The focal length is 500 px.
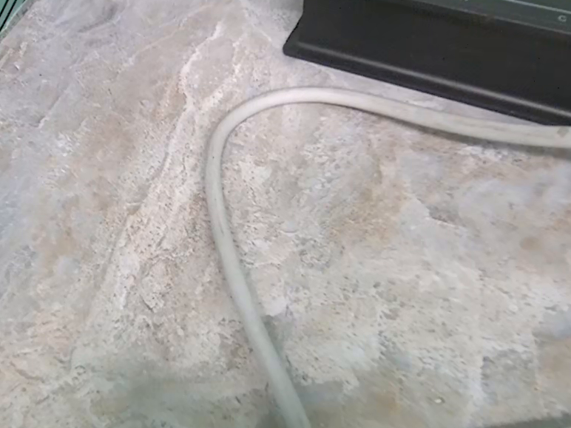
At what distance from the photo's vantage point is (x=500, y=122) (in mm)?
272

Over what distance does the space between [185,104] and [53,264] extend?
113 millimetres

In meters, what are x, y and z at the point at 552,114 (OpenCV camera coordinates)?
(0.127, -0.045, 0.266)

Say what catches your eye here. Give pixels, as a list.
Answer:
- thick white cable (234, 267)

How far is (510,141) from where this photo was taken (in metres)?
0.252

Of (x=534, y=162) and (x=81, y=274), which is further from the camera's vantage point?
(x=534, y=162)

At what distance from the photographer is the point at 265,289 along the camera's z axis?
209 mm

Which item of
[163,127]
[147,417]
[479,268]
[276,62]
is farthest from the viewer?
[276,62]

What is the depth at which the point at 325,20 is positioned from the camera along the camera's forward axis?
276mm

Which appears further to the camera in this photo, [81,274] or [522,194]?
[522,194]

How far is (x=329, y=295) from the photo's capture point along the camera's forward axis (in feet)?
0.683

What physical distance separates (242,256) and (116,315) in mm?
59

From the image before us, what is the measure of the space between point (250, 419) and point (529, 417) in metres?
0.096

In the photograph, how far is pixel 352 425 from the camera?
17.8cm

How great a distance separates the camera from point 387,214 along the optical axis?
235 millimetres

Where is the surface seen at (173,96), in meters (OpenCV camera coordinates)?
(-0.066, -0.063, 0.281)

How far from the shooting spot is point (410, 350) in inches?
7.72

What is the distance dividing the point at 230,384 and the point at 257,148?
117 mm
